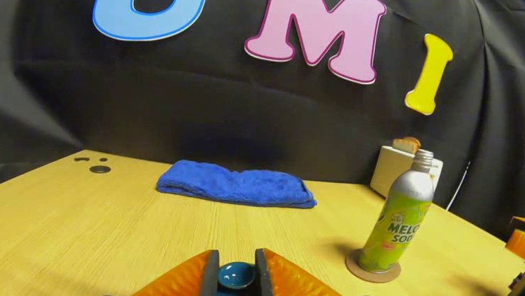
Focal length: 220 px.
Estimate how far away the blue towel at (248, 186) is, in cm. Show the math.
True size ≈ 32.3 cm
Edges: (161, 176), (312, 194)
Size in the image = √((312 − 161)² + (194 − 176)²) = 152 px
Depth = focal length × true size ÷ size in the image = 220 × 32.3 ÷ 152 = 46.7 cm
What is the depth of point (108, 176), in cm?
45.1
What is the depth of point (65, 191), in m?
0.334
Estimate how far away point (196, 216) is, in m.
0.353
